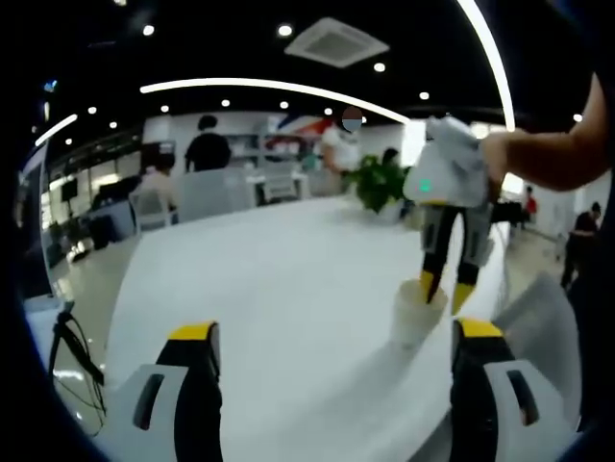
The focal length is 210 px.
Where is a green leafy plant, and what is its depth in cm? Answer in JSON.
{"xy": [379, 182], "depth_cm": 77.9}
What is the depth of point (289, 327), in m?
0.334
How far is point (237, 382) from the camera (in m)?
0.214
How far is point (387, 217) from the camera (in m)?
0.903
